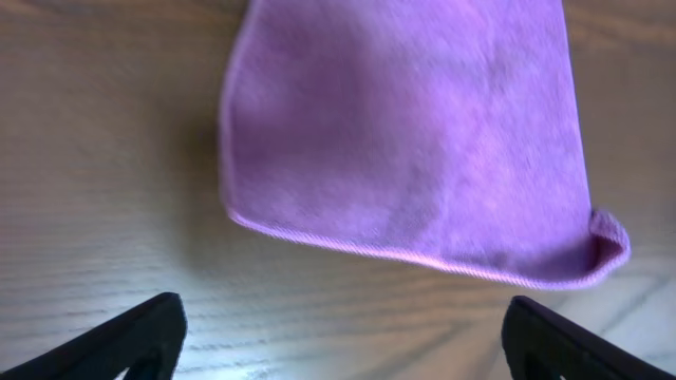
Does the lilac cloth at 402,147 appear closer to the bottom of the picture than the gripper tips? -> No.
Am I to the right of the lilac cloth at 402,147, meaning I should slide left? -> No
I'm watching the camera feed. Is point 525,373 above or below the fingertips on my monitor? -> Point 525,373 appears below the fingertips in the frame.
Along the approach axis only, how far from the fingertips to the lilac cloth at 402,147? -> 12.0 centimeters from the fingertips.
